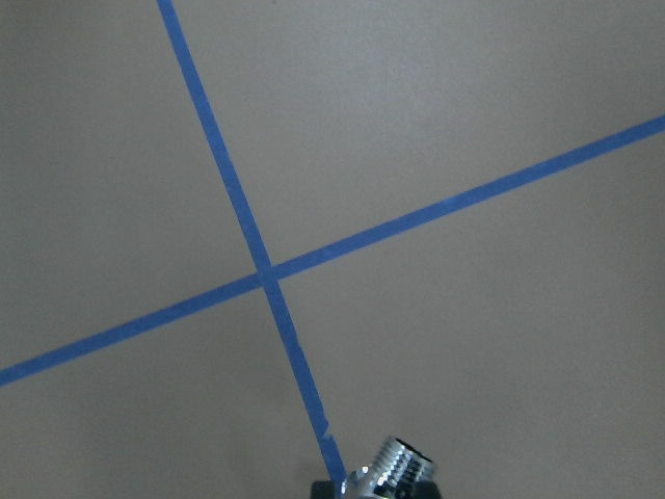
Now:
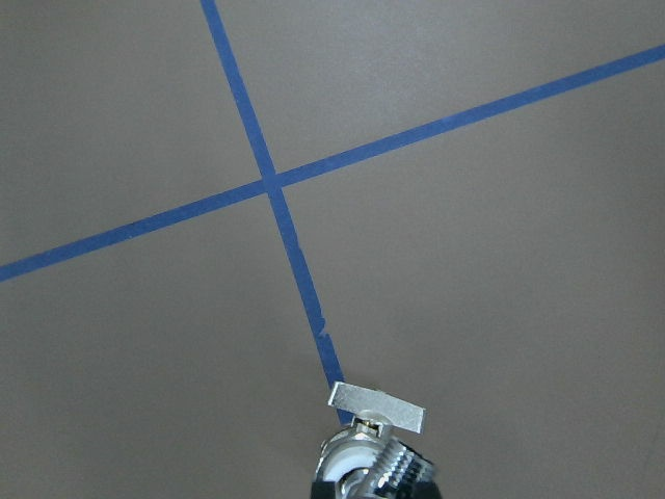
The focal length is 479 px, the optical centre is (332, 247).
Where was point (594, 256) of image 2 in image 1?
[607, 345]
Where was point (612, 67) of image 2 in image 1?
[621, 137]
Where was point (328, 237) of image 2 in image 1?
[329, 333]
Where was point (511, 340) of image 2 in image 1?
[522, 438]
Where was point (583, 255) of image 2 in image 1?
[595, 344]
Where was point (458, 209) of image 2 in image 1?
[463, 298]
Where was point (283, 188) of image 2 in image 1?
[279, 281]
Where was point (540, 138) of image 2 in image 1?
[547, 219]
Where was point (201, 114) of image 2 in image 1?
[190, 203]
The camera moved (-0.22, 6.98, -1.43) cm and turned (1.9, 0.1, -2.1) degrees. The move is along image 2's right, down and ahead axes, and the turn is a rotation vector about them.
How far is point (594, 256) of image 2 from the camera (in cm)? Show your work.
In image 1: (607, 345)
Lens distortion: small
Without the rotation = (607, 345) rotated by (-1.9, -0.1, 2.1) degrees = (604, 372)
Disparity in y = 372 − 256 = 116 px
Pixels from centre = 372 − 247 = 125 px
Depth = (focal length × move down − pixels from centre × move ahead) / disparity = (479 × 6.98 − 125 × (-1.43)) / 116 = (3343.42 − (-178.75)) / 116 = 3522.17 / 116 = 30.4 cm
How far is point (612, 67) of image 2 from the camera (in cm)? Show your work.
In image 1: (621, 137)
Lens distortion: small
Without the rotation = (621, 137) rotated by (-1.9, -0.1, 2.1) degrees = (621, 164)
Disparity in y = 164 − 67 = 97 px
Pixels from centre = 164 − 247 = -83 px
Depth = (focal length × move down − pixels from centre × move ahead) / disparity = (479 × 6.98 − (-83) × (-1.43)) / 97 = (3343.42 − 118.69) / 97 = 3224.73 / 97 = 33.2 cm
